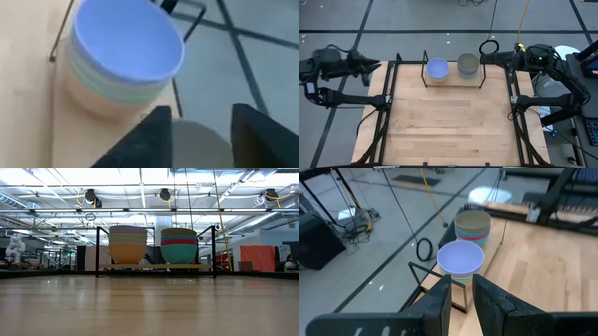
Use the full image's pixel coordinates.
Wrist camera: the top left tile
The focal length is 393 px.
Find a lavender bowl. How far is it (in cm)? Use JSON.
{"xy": [126, 39], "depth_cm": 51.0}
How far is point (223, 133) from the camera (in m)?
1.93
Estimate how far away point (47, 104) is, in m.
0.59
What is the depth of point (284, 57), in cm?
266.9
